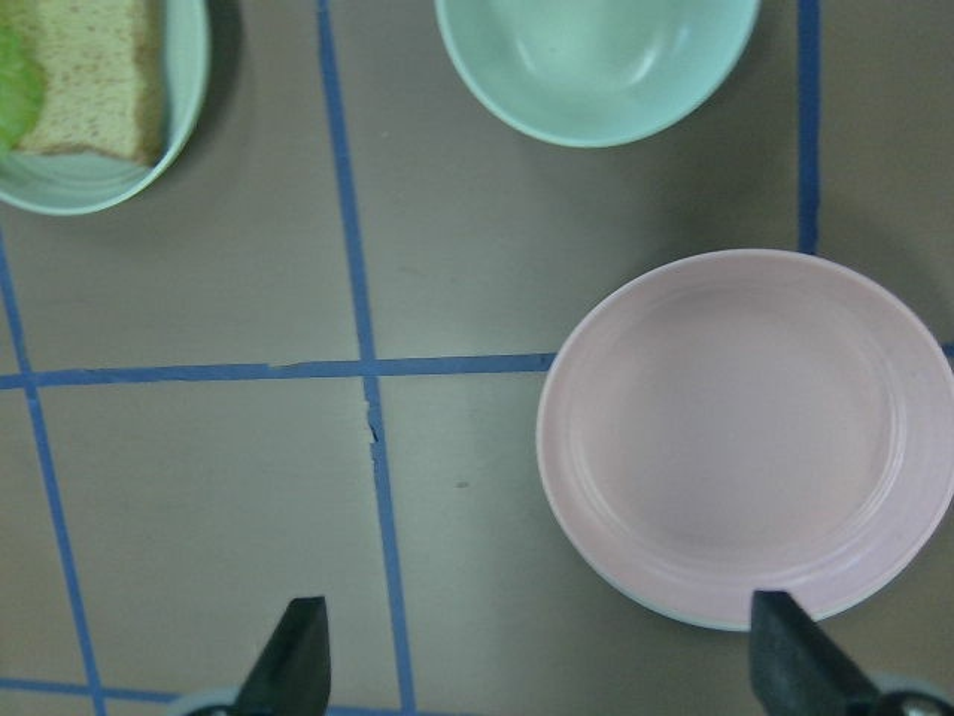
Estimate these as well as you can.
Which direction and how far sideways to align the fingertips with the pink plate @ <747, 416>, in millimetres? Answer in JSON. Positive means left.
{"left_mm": -129}

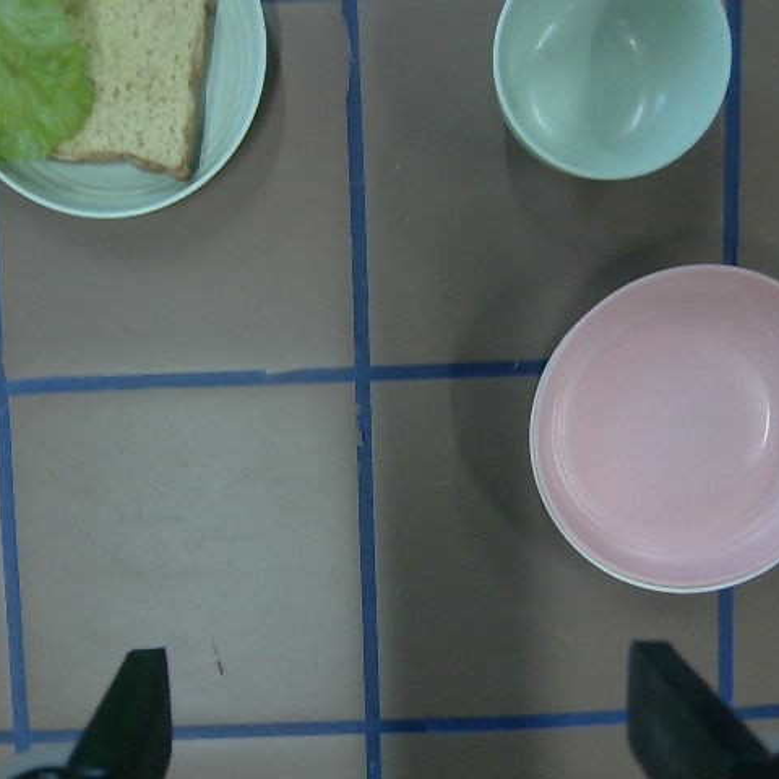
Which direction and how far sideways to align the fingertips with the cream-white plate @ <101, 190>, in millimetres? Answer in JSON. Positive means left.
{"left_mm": 166}

